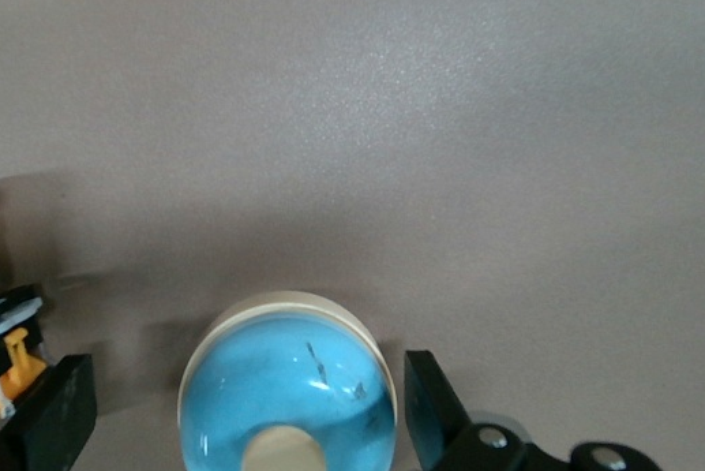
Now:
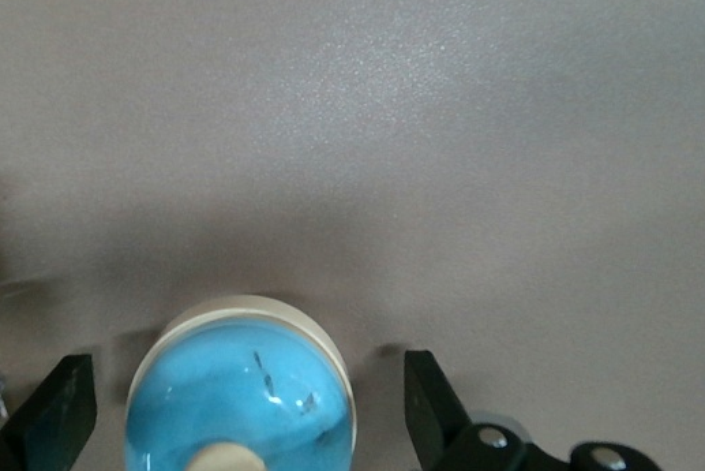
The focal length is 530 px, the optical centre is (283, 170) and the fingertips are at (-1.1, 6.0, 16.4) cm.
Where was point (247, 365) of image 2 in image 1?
[300, 355]
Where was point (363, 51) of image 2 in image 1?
[404, 61]
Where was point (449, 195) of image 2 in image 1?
[484, 199]
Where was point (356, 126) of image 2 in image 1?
[397, 132]
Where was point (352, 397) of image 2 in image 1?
[393, 386]
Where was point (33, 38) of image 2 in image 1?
[92, 45]
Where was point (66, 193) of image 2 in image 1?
[120, 191]
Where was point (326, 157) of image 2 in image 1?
[368, 161]
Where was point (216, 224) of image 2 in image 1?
[262, 224]
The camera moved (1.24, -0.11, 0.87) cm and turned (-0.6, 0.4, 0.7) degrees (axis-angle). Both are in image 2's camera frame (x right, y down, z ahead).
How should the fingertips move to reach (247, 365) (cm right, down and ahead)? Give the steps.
Same point in image 1: (300, 355)
Lens distortion: small
With the camera's turn undone = (300, 355) rotated by (0.6, -0.4, -0.7) degrees = (298, 349)
Disparity in x = 298 − 247 = 51 px
Pixels from centre = 298 − 283 = 15 px
Depth = (focal length × move right − pixels from centre × move ahead) / disparity = (530 × 1.24 − 15 × 0.87) / 51 = (657.2 − 13.05) / 51 = 644.15 / 51 = 12.6 cm
Right of the camera = (x − centre x) × depth / focal length = (247 − 283) × 12.6 / 530 = -0.9 cm
Down from the camera = (y − centre y) × depth / focal length = (365 − 170) × 12.6 / 530 = 4.6 cm
Offset = (right, down, depth) − fingertips = (-0.9, 4.6, 12.6) − (-1.1, 6.0, 16.4) = (0.2, -1.4, -3.8) cm
Is that point where the fingertips would close? maybe
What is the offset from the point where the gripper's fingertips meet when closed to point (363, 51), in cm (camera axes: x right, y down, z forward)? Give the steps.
Same point in image 1: (404, 61)
Lens distortion: small
With the camera's turn undone = (404, 61) rotated by (0.6, -0.4, -0.7) degrees = (399, 54)
Disparity in x = 399 − 363 = 36 px
Pixels from centre = 399 − 283 = 116 px
Depth = (focal length × move right − pixels from centre × move ahead) / disparity = (530 × 1.24 − 116 × 0.87) / 36 = (657.2 − 100.92) / 36 = 556.28 / 36 = 15.5 cm
Right of the camera = (x − centre x) × depth / focal length = (363 − 283) × 15.5 / 530 = 2.3 cm
Down from the camera = (y − centre y) × depth / focal length = (51 − 170) × 15.5 / 530 = -3.5 cm
Offset = (right, down, depth) − fingertips = (2.3, -3.5, 15.5) − (-1.1, 6.0, 16.4) = (3.4, -9.5, -0.9) cm
Is that point where the fingertips would close? no
